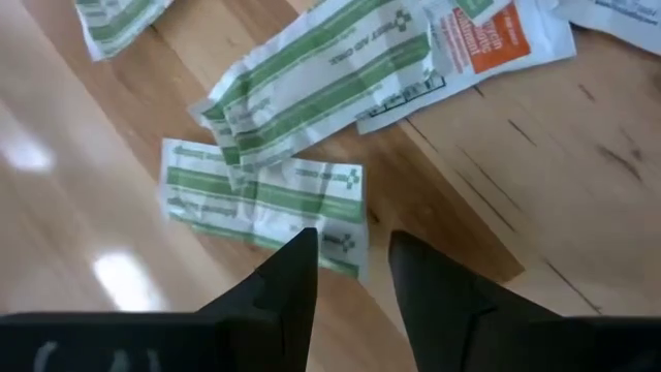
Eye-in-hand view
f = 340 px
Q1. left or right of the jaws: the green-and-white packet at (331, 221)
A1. left

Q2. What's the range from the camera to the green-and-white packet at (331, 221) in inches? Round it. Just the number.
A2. 5

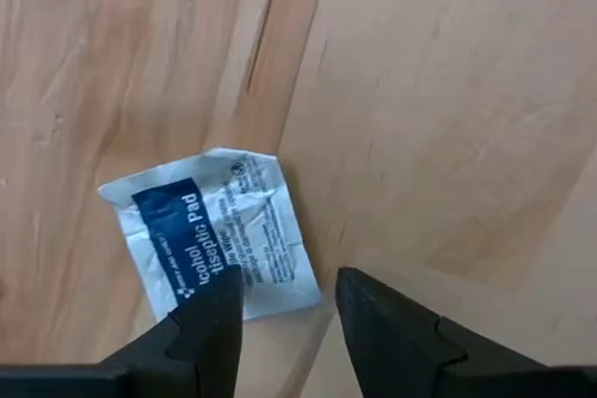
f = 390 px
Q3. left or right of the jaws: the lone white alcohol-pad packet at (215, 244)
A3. left

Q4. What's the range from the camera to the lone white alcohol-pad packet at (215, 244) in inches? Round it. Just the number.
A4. 5

